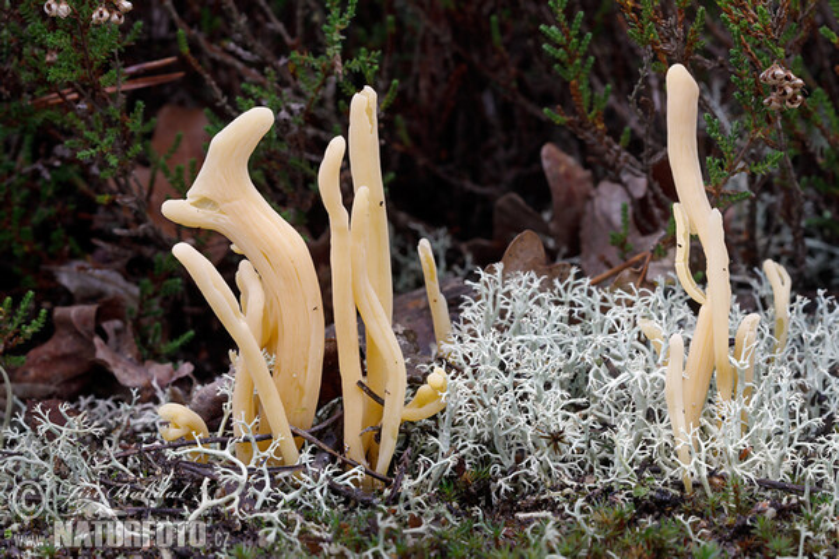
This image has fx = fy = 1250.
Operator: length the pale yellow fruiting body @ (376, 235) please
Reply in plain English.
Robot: 57 mm end to end.
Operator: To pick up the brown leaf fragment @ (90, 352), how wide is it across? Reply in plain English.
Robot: I'd say 17 mm.
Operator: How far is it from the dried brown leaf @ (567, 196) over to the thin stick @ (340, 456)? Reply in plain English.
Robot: Looks like 114 mm.
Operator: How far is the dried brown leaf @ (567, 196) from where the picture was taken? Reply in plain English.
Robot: Somewhere near 288 mm.
